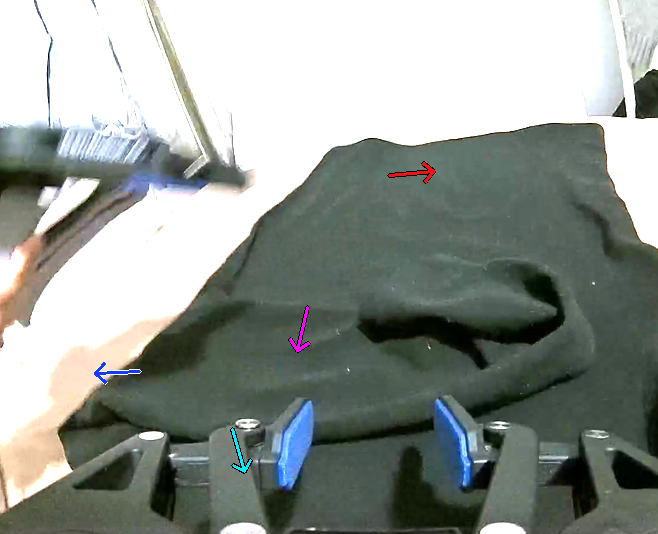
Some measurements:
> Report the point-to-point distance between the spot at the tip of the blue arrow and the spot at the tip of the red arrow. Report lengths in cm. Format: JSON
{"answer_cm": 43.0}
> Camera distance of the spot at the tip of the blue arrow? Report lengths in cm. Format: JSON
{"answer_cm": 39.1}
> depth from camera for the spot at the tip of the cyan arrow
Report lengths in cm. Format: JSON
{"answer_cm": 7.5}
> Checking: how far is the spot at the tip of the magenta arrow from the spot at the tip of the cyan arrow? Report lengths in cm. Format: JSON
{"answer_cm": 19.6}
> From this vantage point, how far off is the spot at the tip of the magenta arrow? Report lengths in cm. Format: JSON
{"answer_cm": 27.1}
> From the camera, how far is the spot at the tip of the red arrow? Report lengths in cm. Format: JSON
{"answer_cm": 49.8}
